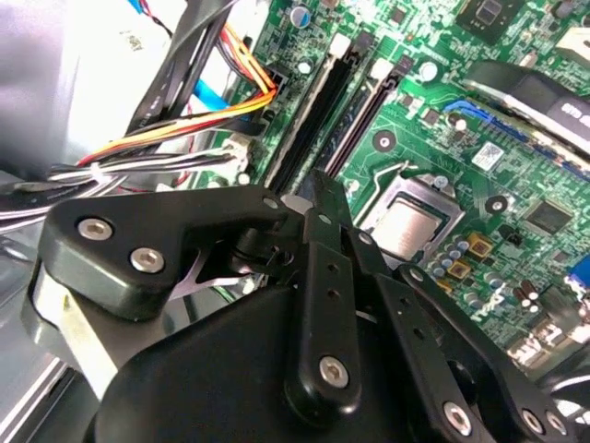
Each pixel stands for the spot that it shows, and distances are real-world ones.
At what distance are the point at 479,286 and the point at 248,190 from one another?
18.1 cm

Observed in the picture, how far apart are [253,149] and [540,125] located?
0.128m

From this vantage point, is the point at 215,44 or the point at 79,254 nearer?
the point at 79,254

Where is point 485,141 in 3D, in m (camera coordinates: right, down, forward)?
(0.099, -0.040, 0.187)

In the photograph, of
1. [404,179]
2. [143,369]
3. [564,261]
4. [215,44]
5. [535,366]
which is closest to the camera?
[143,369]

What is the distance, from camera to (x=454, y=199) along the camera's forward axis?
200 mm

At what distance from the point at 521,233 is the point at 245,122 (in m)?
0.170

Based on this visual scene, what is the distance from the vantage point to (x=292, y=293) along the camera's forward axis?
3.54 inches

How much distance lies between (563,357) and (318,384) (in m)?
0.195

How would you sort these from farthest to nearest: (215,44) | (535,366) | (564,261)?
(535,366) > (564,261) > (215,44)

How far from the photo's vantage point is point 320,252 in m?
0.099

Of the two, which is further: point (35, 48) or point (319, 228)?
point (35, 48)

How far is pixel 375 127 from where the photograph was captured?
0.189 metres

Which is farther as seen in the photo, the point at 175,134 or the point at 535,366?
the point at 535,366

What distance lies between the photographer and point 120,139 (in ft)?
0.486

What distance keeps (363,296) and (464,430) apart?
44mm

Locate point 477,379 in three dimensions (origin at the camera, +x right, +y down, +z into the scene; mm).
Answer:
(49, 43, 96)

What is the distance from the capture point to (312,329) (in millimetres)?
72

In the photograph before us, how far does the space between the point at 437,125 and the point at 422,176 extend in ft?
0.091

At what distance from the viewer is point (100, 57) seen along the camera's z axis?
20.0 cm

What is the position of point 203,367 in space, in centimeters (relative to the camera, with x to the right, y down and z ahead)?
(-1.5, 2.5, 6.2)

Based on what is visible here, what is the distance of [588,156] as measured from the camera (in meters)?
0.118

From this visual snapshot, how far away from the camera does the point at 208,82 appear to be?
7.56 inches
